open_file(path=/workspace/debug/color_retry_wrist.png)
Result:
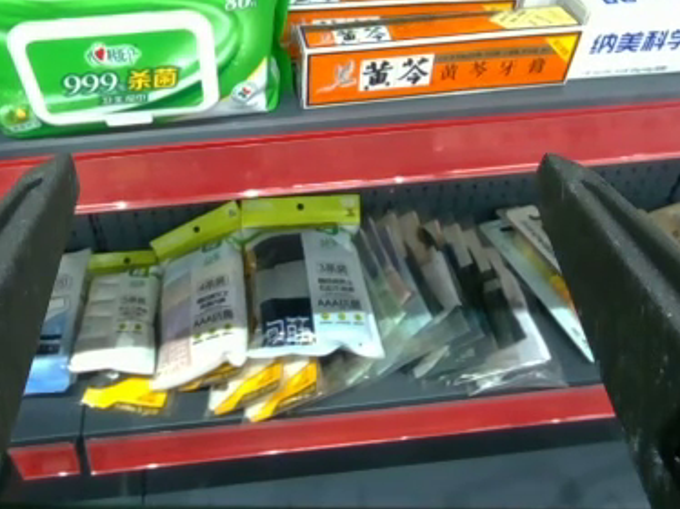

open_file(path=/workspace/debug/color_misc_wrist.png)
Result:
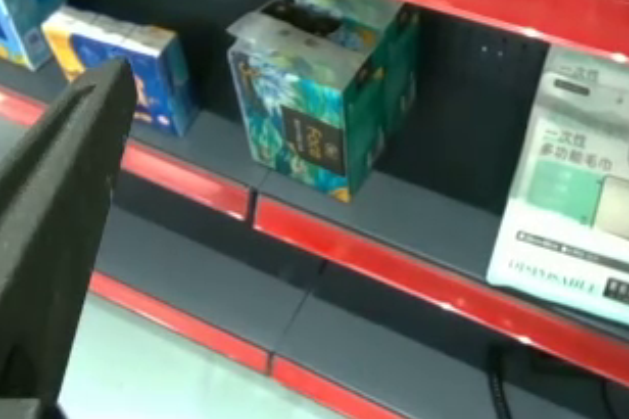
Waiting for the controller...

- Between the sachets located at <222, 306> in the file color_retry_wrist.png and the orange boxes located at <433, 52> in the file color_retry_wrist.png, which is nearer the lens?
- the orange boxes
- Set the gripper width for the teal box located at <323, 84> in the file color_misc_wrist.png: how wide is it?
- about 0.144 m
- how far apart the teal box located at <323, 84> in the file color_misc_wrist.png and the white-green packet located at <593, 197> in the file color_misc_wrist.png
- about 0.291 m
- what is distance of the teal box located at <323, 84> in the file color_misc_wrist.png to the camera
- about 0.615 m
